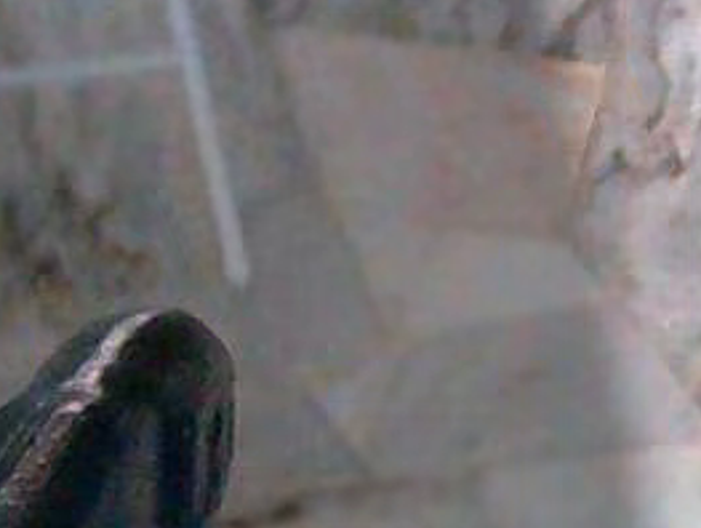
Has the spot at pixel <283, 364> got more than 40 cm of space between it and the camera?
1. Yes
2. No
1
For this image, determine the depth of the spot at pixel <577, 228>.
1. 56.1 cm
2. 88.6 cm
2
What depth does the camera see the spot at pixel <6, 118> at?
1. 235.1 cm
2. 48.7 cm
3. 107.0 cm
3
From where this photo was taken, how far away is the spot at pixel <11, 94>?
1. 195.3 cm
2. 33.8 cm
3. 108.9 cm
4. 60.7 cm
3
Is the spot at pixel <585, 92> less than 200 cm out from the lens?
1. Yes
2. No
1
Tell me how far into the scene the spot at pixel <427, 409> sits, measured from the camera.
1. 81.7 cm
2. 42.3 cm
1
